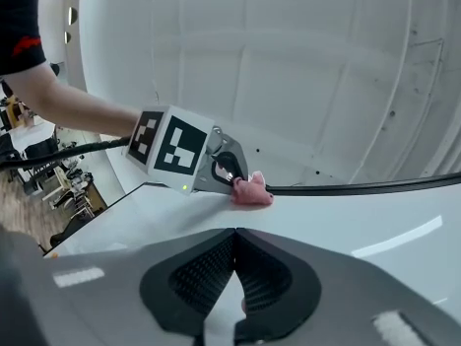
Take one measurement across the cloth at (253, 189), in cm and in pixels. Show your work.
Physical span ≈ 5.8 cm
Edge pixels: (232, 189), (266, 189)
Apparent span = 266 − 232 = 34 px
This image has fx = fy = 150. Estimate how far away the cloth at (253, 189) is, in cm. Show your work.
Distance = focal length × physical span / apparent span = 150 × 5.8 / 34 = 25.6 cm
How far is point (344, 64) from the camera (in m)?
1.400
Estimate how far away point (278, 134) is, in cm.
229.6
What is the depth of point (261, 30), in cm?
168.4
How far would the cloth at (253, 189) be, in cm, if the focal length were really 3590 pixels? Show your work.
Distance = focal length × physical span / apparent span = 3590 × 5.8 / 34 = 612.4 cm
